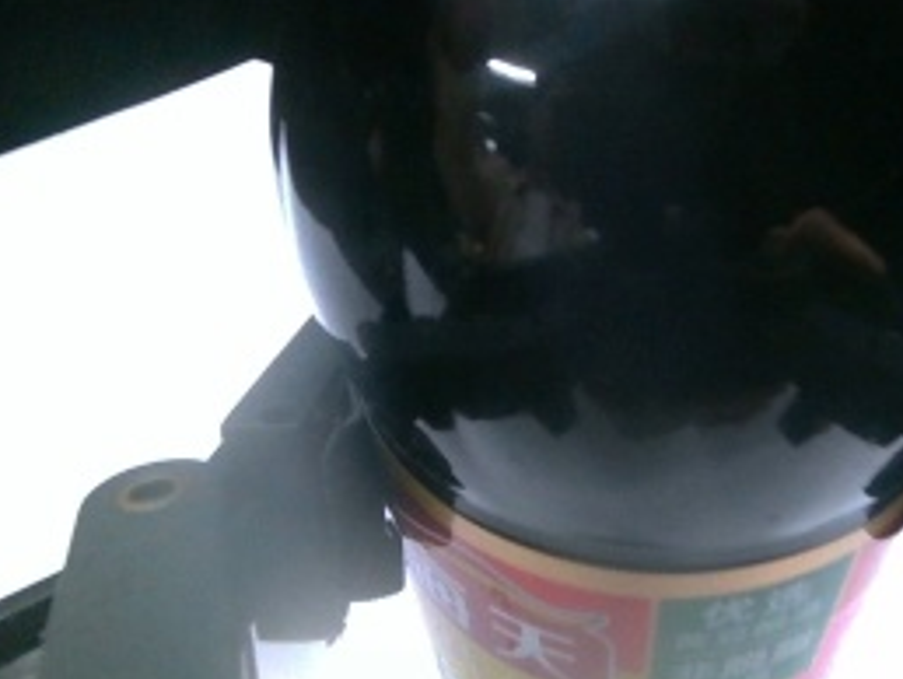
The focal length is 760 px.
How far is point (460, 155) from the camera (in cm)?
5.0
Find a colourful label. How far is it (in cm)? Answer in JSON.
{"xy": [645, 624], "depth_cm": 6.8}
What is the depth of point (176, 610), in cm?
5.2
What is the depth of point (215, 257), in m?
0.313
